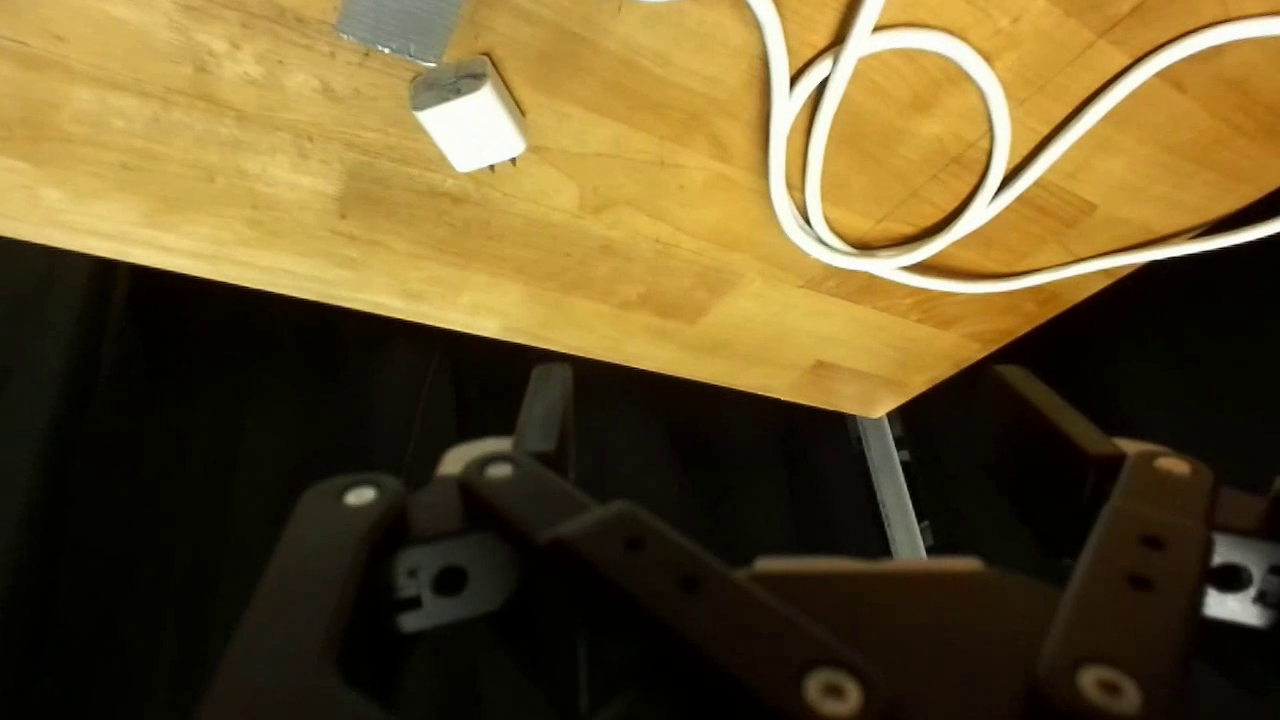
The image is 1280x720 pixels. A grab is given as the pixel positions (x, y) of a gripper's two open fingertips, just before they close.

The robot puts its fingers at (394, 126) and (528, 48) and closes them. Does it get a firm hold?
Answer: Yes

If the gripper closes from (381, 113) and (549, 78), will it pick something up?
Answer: Yes

